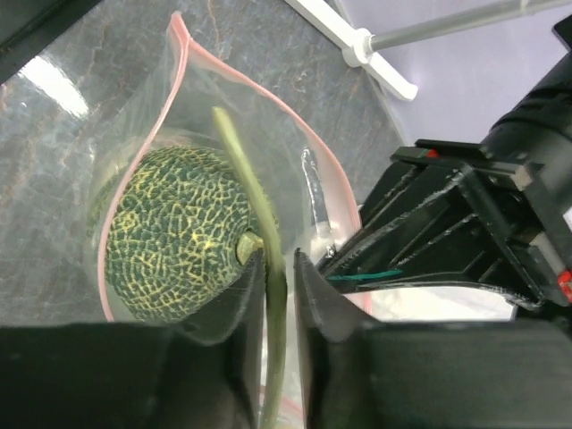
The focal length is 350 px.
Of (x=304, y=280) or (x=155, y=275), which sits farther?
(x=155, y=275)

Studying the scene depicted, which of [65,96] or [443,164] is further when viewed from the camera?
[65,96]

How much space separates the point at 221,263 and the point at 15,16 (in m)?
0.318

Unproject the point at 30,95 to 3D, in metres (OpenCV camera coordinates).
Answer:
(-0.236, -0.112, 0.322)

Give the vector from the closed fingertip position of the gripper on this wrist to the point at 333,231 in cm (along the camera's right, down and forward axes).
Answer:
(2.7, -1.2, 2.7)

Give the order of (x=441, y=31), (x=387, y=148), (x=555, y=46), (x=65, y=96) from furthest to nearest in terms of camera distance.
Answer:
(x=387, y=148) → (x=555, y=46) → (x=441, y=31) → (x=65, y=96)

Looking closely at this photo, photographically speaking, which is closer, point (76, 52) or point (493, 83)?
point (76, 52)

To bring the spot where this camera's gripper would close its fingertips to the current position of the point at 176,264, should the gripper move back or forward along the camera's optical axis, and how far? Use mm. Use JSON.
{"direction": "forward", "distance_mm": 23}

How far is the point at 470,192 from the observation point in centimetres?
15.5

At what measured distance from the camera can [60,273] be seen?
35.5cm

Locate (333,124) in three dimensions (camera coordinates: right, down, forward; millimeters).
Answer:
(84, -154, 594)

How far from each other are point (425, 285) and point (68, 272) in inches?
13.73

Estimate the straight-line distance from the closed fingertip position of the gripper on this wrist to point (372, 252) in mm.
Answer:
49

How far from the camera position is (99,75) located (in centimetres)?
35.7

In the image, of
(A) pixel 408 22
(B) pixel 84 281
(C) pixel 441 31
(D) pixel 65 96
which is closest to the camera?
(D) pixel 65 96

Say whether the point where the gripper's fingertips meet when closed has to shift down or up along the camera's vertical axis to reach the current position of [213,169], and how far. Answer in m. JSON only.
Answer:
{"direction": "up", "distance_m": 0.045}

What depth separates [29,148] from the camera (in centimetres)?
32.6

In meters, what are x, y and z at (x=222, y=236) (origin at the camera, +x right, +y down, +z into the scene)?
(-0.031, 0.011, 0.175)

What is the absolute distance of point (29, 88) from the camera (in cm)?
32.0

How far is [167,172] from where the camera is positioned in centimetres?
17.9

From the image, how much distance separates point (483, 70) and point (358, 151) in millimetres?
250

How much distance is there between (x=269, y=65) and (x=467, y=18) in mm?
266

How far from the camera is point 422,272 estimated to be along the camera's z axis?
0.585ft

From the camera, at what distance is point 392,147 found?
28.27 inches

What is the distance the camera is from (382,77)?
2.106 ft

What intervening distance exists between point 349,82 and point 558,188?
19.41 inches
